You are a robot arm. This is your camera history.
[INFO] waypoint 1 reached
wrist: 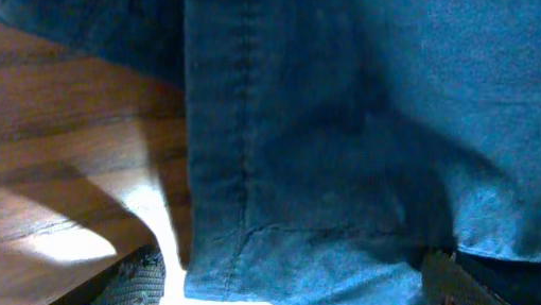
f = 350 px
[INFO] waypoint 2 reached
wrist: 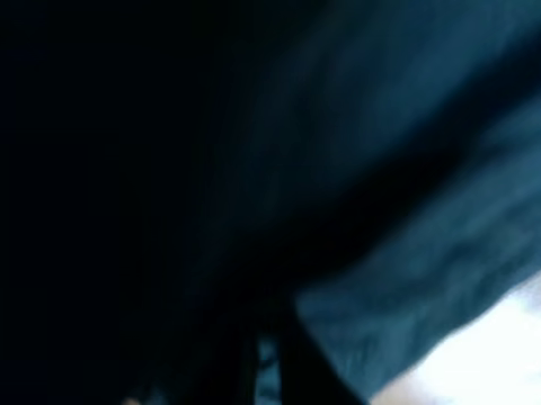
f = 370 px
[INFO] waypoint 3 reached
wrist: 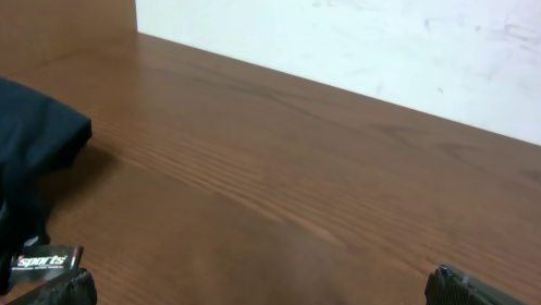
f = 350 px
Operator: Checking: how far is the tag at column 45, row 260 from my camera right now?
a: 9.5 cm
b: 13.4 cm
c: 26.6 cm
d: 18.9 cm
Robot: c
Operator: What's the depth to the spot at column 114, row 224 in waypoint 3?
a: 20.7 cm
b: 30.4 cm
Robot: b
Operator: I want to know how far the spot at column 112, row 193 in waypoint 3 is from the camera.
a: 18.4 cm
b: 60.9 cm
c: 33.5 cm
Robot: c
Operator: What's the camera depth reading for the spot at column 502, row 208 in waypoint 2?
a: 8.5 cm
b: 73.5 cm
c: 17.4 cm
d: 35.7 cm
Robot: a
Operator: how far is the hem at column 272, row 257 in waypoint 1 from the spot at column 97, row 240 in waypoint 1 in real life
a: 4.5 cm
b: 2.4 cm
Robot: a
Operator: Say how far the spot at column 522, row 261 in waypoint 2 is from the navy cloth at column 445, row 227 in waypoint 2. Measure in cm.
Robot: 2.2 cm
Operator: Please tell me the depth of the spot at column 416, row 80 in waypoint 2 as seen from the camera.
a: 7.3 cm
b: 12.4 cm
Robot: a
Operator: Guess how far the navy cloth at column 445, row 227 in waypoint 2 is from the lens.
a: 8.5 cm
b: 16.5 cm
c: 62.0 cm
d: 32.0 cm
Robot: a
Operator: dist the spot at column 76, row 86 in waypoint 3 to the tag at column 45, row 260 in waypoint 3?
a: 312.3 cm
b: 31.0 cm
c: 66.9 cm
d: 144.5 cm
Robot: b
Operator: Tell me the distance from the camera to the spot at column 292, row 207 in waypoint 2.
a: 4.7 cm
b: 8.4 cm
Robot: b
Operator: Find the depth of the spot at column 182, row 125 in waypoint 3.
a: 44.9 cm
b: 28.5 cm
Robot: a
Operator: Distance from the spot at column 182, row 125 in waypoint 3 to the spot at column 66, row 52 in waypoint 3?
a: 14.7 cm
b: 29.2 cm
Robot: b
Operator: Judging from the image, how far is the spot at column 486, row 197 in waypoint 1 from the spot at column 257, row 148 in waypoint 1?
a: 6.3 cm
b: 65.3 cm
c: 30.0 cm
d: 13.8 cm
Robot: a
